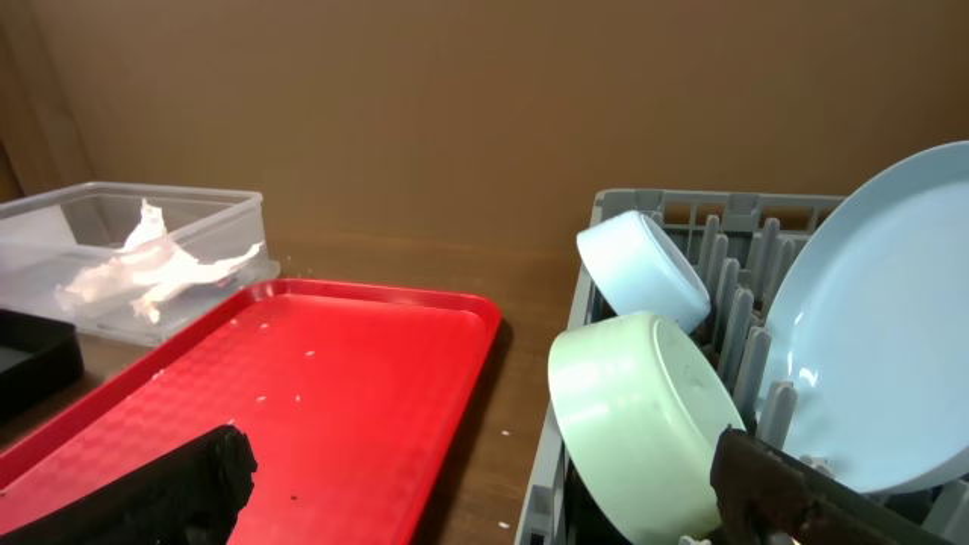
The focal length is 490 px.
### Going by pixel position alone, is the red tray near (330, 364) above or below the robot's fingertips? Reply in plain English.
The red tray near (330, 364) appears above the robot's fingertips in the 2D image.

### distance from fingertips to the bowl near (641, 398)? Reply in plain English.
Looks like 0.127 m.

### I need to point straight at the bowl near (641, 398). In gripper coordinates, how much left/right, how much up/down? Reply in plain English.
The alignment correction needed for the bowl near (641, 398) in gripper coordinates is 0.066 m to the right and 0.060 m down.

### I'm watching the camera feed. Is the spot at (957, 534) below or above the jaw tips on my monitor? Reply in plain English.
The spot at (957, 534) appears below the jaw tips in the photo.

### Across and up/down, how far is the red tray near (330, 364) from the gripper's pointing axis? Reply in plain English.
It's 0.135 m to the left and 0.186 m down.

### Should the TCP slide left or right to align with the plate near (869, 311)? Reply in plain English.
Should be right.

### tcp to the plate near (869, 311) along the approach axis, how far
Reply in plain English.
Close to 0.182 m.

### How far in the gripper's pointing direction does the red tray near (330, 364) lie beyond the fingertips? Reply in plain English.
0.291 m from the fingertips.

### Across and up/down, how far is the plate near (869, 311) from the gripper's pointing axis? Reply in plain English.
The in-plane displacement from the gripper axis to the plate near (869, 311) amounts to 0.230 m to the right and 0.070 m down.

